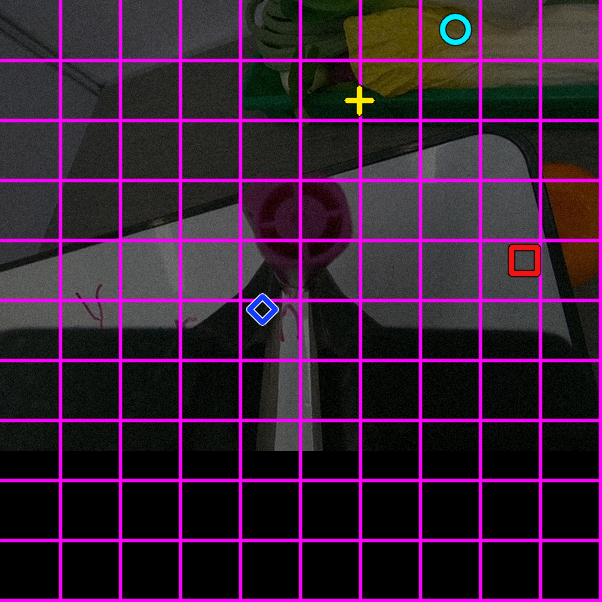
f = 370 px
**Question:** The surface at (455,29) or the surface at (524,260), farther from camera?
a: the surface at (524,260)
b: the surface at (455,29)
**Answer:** b: the surface at (455,29)

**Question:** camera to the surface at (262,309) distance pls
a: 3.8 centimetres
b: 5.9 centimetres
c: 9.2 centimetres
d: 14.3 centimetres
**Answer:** c: 9.2 centimetres

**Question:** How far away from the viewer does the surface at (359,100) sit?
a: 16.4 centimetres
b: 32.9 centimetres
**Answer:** b: 32.9 centimetres

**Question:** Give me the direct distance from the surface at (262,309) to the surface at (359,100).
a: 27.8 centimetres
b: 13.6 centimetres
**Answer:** a: 27.8 centimetres

